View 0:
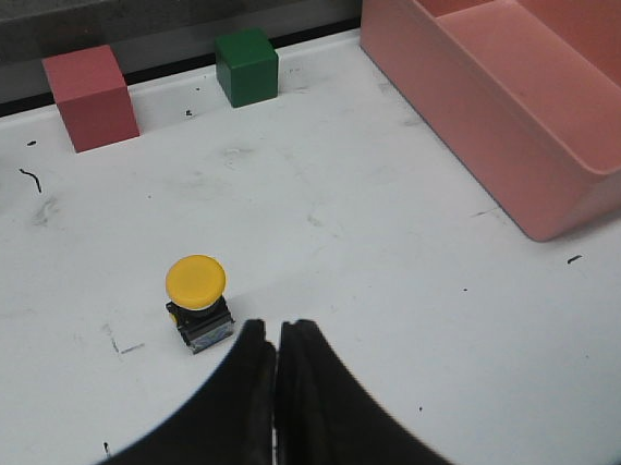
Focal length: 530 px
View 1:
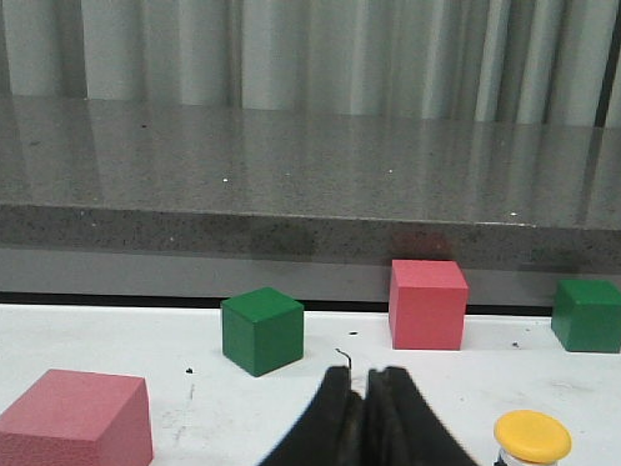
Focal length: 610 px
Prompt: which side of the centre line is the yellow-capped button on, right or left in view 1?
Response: Right

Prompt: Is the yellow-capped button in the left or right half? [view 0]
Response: Left

